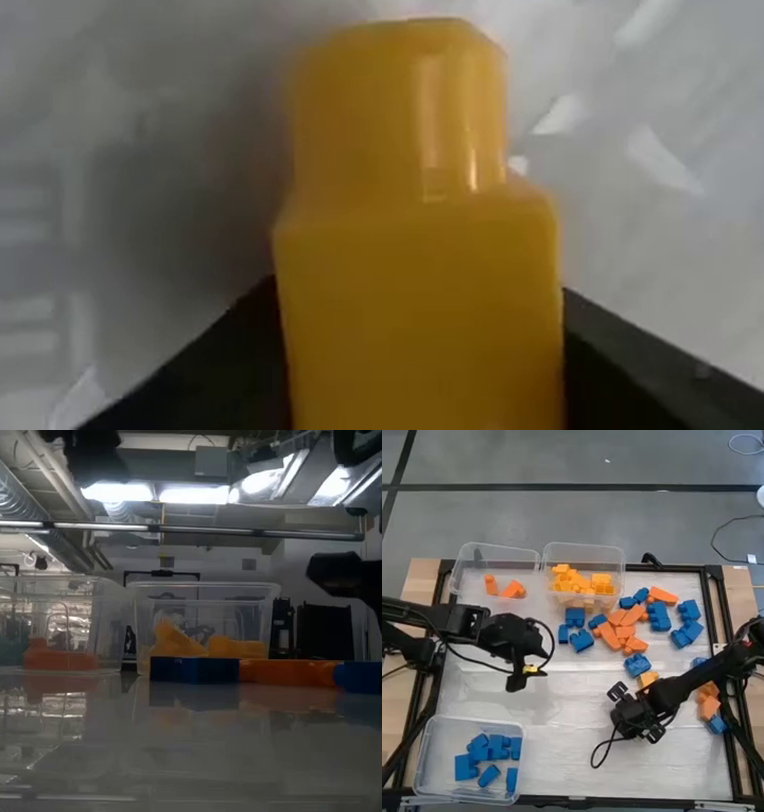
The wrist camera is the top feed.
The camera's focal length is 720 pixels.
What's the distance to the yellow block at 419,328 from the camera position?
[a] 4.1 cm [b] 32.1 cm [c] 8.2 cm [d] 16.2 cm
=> c
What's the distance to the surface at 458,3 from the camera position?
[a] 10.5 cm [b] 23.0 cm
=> a
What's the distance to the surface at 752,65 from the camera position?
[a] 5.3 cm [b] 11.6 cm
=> b
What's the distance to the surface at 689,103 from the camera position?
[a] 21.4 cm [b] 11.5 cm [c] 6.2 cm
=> b
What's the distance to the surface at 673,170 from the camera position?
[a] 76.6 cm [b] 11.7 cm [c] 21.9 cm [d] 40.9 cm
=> b
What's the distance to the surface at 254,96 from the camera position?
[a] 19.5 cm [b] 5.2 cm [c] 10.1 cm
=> c
